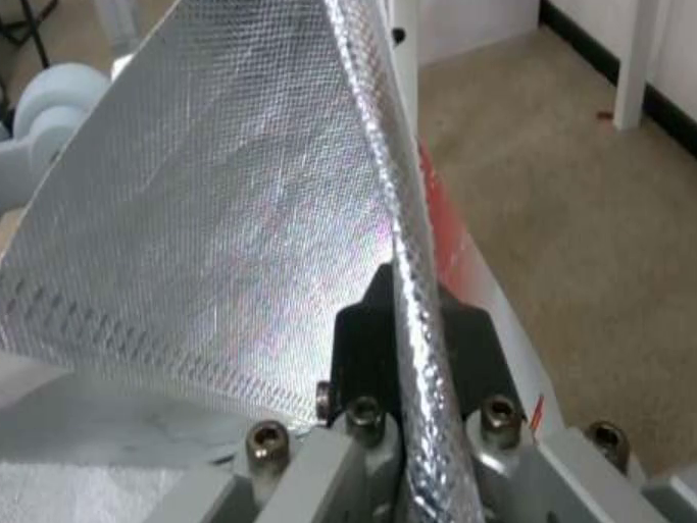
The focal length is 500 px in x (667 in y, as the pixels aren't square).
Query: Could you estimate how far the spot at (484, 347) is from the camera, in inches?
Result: approx. 4.3 inches
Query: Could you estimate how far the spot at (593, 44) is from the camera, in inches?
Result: approx. 50.6 inches
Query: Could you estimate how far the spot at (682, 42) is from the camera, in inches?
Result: approx. 39.5 inches
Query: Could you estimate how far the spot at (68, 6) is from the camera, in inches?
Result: approx. 81.4 inches
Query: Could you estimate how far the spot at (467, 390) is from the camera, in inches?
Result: approx. 4.0 inches
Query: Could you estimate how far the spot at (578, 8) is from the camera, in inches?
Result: approx. 52.2 inches
